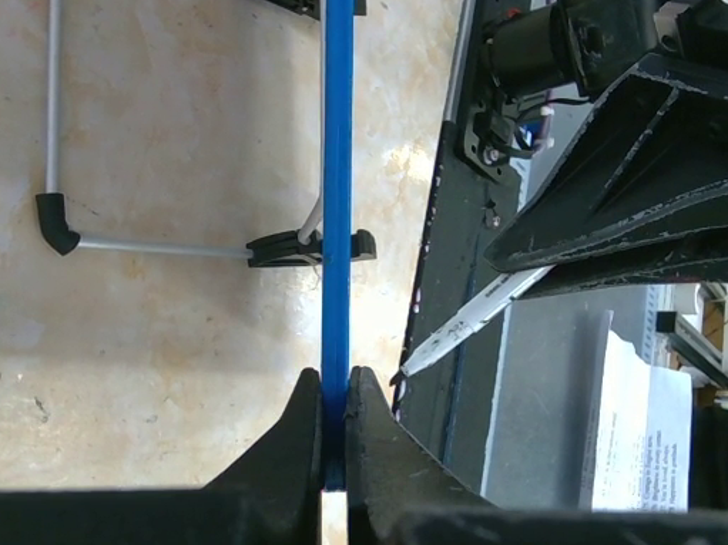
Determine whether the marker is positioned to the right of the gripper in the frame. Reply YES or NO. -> YES
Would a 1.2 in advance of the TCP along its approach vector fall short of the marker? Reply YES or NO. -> YES
